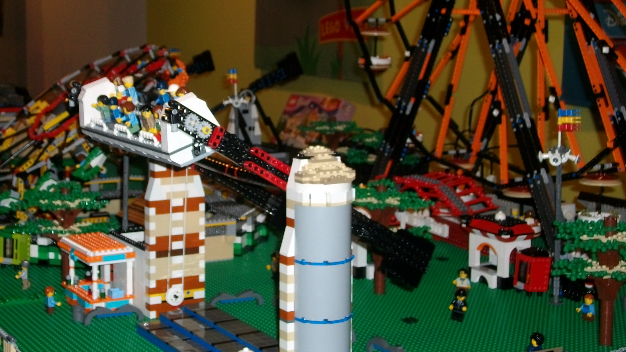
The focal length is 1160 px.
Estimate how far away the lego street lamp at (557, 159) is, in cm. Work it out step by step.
Opposite edges: (560, 109), (554, 304)
Real size ≈ 26.9 cm
Apparent size = √((560 − 554)² + (304 − 109)²) = 195 px
Depth = focal length × real size / apparent size = 1160 × 26.9 / 195 = 160.0 cm
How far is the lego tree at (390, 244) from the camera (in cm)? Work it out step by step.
Opposite edges: (393, 182), (393, 280)
Real size ≈ 14.0 cm
Apparent size = 280 − 182 = 98 px
Depth = focal length × real size / apparent size = 1160 × 14.0 / 98 = 165.7 cm
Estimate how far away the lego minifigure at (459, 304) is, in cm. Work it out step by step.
Opposite edges: (465, 289), (453, 319)
Real size ≈ 4.3 cm
Apparent size = √((465 − 453)² + (319 − 289)²) = 32 px
Depth = focal length × real size / apparent size = 1160 × 4.3 / 32 = 155.9 cm
